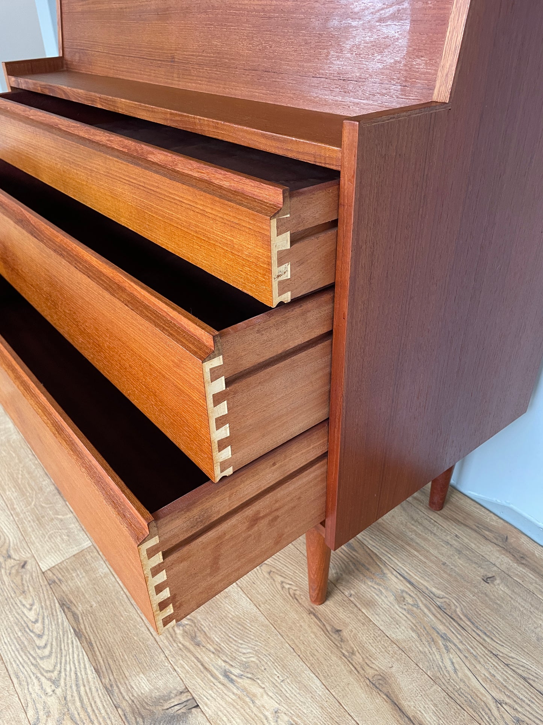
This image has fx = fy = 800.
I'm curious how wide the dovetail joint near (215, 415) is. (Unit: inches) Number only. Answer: 0.7
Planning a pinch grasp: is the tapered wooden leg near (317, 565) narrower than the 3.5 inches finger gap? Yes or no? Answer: yes
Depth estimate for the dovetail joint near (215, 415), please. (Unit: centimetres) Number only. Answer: 88.3
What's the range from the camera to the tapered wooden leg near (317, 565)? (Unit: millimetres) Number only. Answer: 1274
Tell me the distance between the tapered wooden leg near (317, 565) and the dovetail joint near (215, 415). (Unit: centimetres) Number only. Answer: 49.2
